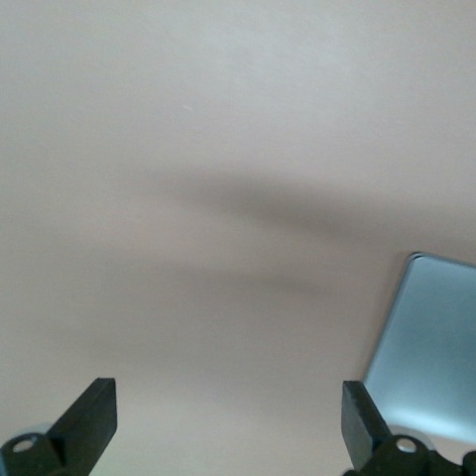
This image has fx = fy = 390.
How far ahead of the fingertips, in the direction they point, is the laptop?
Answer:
25cm
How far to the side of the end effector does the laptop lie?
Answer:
25cm to the right
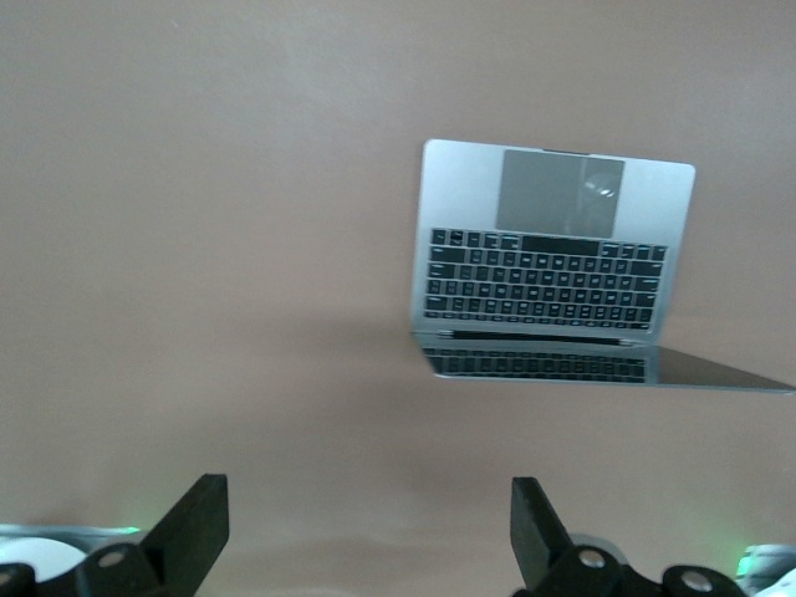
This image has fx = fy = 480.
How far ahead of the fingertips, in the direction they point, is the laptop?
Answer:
38cm
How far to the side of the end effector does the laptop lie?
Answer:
17cm to the right
